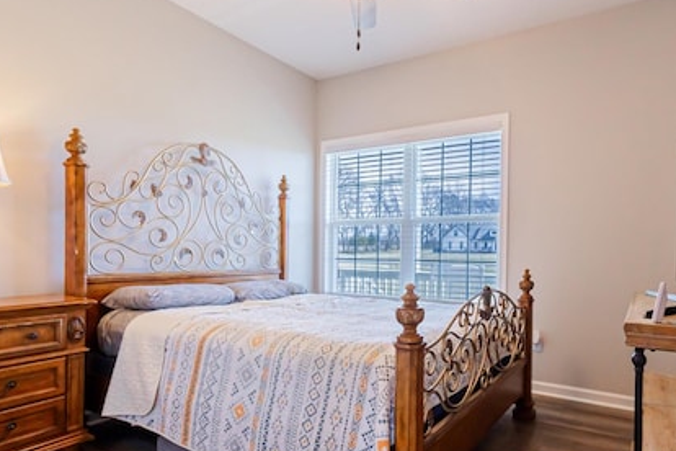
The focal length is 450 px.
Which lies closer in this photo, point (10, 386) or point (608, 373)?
point (10, 386)

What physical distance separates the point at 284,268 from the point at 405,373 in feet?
9.14

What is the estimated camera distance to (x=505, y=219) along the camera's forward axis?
3496mm

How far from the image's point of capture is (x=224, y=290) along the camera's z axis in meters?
3.16

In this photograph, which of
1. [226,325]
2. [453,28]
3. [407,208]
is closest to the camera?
[226,325]

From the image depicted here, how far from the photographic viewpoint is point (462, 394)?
196 centimetres

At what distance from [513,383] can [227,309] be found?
175 centimetres

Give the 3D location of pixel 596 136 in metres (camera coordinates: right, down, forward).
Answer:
(1.85, -0.63, 3.11)

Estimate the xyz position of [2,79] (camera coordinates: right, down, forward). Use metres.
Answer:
(-1.81, -0.79, 2.65)

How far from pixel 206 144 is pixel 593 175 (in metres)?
2.90

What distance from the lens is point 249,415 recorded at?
1875 millimetres

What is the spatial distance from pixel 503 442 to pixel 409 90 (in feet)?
9.64

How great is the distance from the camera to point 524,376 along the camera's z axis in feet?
9.07

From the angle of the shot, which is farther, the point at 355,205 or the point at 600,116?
the point at 355,205

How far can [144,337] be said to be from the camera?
7.83 feet

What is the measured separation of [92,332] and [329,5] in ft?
8.67

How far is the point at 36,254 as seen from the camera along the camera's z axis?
2753 mm

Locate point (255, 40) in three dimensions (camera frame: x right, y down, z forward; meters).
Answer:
(-0.68, -1.55, 3.96)

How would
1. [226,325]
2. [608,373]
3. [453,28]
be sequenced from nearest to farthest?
1. [226,325]
2. [608,373]
3. [453,28]

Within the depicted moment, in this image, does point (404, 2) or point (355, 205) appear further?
point (355, 205)

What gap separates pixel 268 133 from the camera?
4214 mm

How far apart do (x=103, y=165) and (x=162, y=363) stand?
4.83 ft

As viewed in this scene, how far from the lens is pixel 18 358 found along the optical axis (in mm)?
2234
